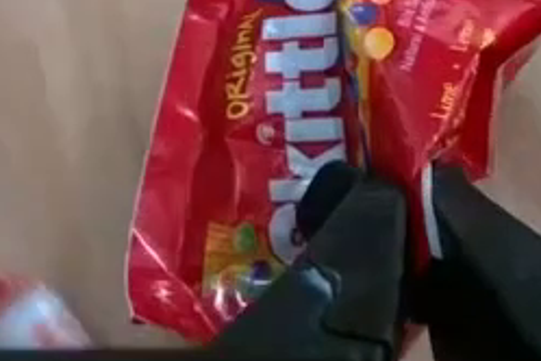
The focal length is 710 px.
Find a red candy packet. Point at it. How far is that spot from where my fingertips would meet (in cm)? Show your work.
Where the fingertips would meet: at (425, 208), depth ≈ 10.9 cm
Red candy packet: at (370, 11), depth ≈ 11.3 cm
Forward = object depth − fingertip depth = 11.3 − 10.9 = 0.4 cm
Right of the fingertips ≈ -0.8 cm
Down from the fingertips ≈ -3.0 cm
Total distance = √(forward² + right² + down²) = √(0.4² + (-0.8)² + (-3.0)²) = 3.1 cm
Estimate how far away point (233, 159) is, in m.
0.111
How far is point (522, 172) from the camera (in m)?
0.137
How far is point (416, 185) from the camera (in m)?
0.098
